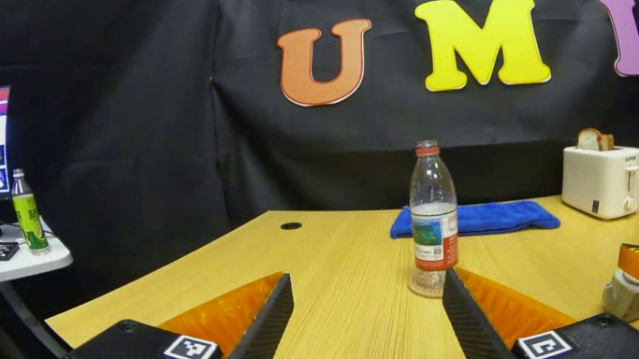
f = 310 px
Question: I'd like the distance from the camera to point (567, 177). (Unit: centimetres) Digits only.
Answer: 49.7

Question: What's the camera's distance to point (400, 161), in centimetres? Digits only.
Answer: 72.4

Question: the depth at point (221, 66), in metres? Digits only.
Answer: 0.905

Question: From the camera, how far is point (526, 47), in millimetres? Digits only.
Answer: 541

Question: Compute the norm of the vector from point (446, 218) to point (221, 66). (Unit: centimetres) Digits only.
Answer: 89.3

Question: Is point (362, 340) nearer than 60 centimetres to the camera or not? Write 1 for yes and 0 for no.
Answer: 1

